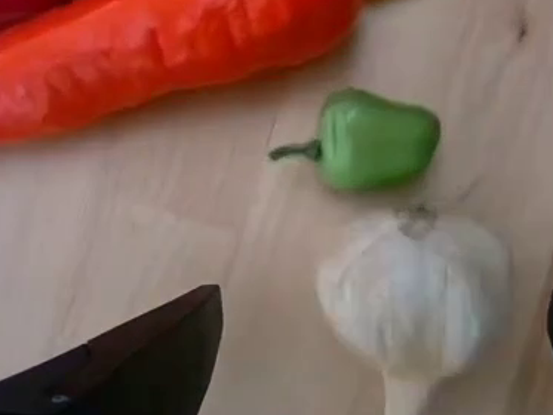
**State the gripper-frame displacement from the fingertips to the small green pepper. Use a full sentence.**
Move the gripper 0.002 metres left, 0.035 metres up and 0.025 metres forward.

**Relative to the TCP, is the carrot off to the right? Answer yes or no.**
No

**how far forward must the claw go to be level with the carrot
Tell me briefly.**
0.026 metres ahead.

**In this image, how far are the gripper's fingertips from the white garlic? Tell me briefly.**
Distance is 0.008 metres.

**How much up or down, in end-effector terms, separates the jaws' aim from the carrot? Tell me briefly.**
Jog 0.059 metres up.

